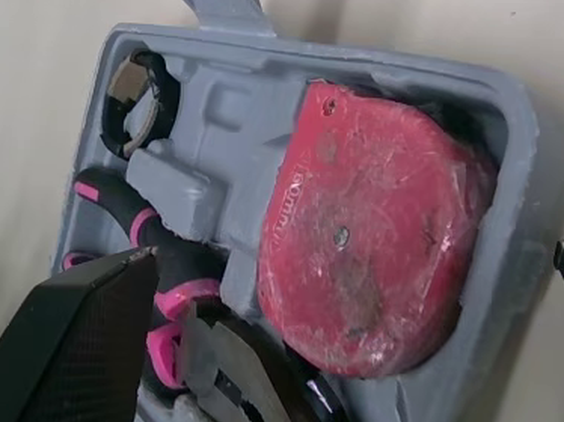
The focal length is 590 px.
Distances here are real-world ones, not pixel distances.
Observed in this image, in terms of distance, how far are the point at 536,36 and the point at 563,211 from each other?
3.6 cm

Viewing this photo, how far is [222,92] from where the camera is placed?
0.19m

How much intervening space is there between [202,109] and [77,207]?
0.09 meters

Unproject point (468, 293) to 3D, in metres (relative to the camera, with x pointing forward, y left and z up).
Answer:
(0.101, -0.032, -0.014)

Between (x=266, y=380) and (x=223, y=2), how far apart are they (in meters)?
0.10

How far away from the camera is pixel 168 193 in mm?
195

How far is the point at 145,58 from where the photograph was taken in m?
0.23

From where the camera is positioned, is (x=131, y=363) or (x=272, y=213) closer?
(x=131, y=363)

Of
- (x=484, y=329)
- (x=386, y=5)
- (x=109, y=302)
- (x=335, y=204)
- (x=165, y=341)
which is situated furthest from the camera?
(x=165, y=341)

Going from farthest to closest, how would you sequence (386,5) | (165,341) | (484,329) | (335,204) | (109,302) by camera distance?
(165,341)
(386,5)
(335,204)
(484,329)
(109,302)

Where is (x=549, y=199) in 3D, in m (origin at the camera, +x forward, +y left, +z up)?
(0.102, -0.047, 0.002)

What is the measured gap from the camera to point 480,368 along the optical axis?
0.10 meters

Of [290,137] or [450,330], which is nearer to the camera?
[450,330]

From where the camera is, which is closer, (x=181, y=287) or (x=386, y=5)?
(x=386, y=5)

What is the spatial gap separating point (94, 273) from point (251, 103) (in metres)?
0.10

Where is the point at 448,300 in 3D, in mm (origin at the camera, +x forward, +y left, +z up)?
(103, -29, -16)

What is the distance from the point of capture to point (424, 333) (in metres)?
0.10

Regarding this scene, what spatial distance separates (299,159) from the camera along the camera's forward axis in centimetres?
13.7

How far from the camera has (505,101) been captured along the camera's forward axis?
0.10 metres

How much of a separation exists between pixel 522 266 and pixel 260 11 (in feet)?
0.30

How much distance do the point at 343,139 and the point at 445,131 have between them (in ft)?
0.08

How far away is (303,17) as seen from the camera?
178 millimetres

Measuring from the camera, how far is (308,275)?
13.0 cm
